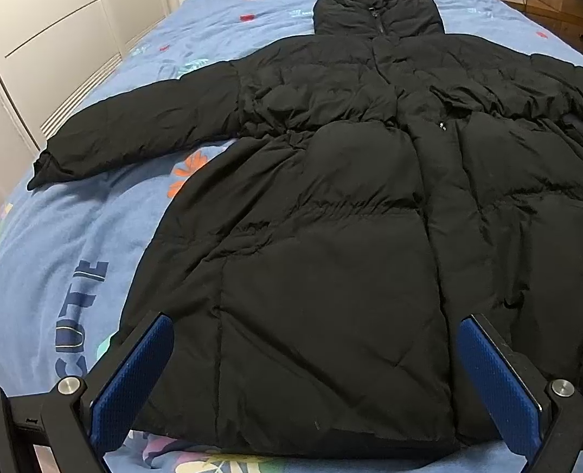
<question>Estimate how far the surface at (58, 290) lies from the bed located at (53, 283) in the physical scene.</question>
<answer>1.4 cm</answer>
<question>How far does the bed located at (53, 283) lie from the point of view of this shot?</question>
<answer>33.3 cm</answer>
<question>Depth to the surface at (243, 400), please.</question>
<answer>19.1 cm</answer>
<question>Depth of the surface at (115, 318) from the viewer?</question>
<answer>31.5 cm</answer>
<question>Determine whether the surface at (442, 365) is located at a distance greater than 30 cm from the camera.</question>
<answer>Nope</answer>
<question>Judging from the image, how far is the surface at (243, 400) from the surface at (122, 212)?</question>
<answer>31.0 cm</answer>
